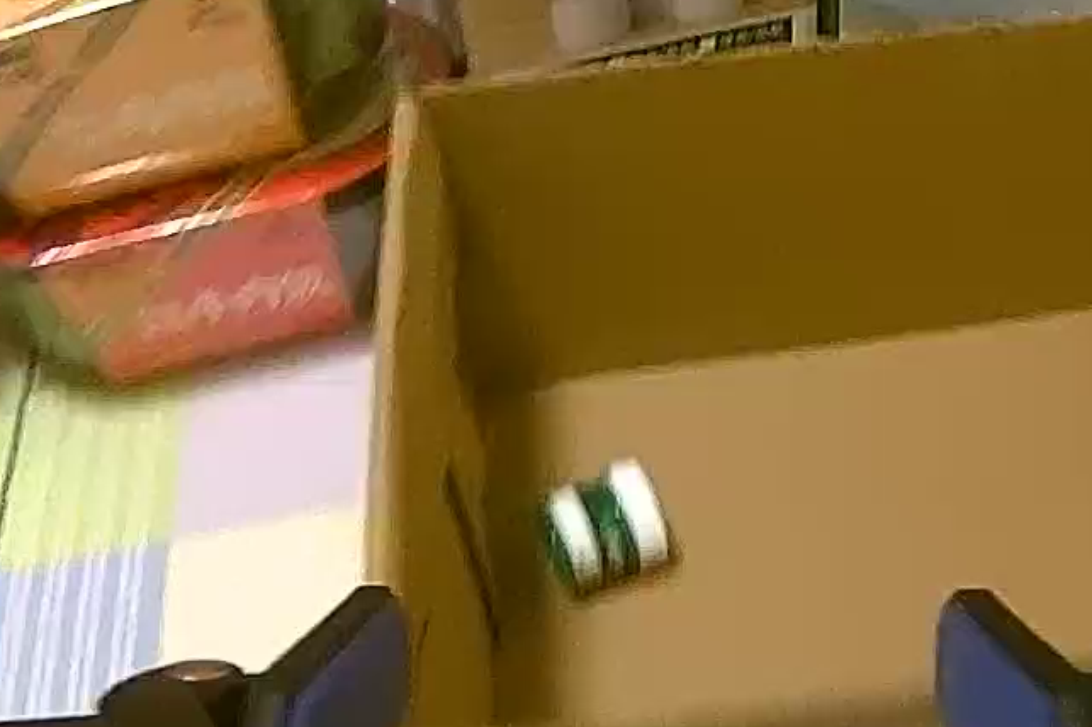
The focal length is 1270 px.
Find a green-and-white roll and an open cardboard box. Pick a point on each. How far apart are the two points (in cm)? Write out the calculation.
Green-and-white roll: at (612, 525), depth ≈ 38.9 cm
Open cardboard box: at (880, 179), depth ≈ 40.7 cm
Gap in the image plane ≈ 13.9 cm
Depth gap = 40.7 - 38.9 = 1.8 cm
Straight-line distance = √(gap in the image plane² + depth gap²) = √(13.9² + 1.8²) = 14.0 cm
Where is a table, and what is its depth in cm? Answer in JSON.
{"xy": [146, 535], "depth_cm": 41.0}
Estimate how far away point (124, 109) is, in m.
0.368
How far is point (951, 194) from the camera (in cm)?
41.6
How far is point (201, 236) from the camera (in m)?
0.406
